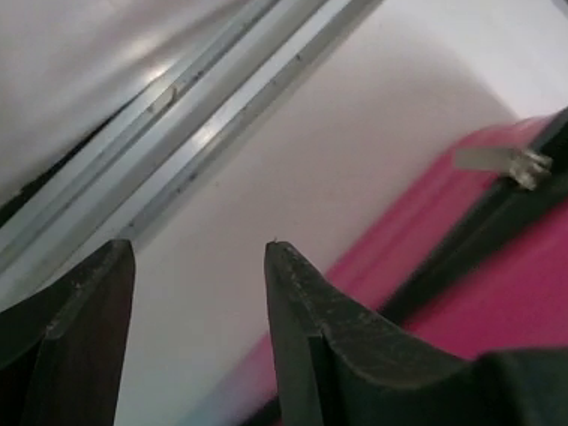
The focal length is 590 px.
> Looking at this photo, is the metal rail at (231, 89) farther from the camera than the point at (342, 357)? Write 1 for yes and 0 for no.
1
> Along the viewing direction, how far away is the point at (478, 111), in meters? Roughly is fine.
It's about 0.35m away.
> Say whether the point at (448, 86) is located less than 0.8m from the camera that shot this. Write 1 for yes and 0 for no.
1
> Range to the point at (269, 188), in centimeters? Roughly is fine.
Somewhere near 32cm.
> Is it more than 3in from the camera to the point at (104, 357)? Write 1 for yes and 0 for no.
1
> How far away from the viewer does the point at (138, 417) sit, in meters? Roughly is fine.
Roughly 0.31m from the viewpoint.
